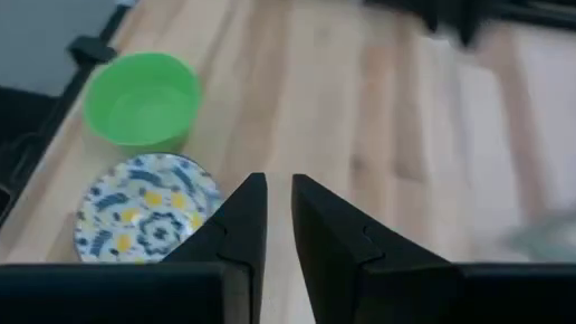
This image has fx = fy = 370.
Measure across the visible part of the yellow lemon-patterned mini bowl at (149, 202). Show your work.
Actual size ≈ 11.9 cm
Edge pixels: (80, 258), (197, 164)
Size in pixels = √((197 − 80)² + (258 − 164)²) = 150 px
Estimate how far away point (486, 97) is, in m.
0.448
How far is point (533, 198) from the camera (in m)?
0.377
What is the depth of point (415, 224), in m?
0.359
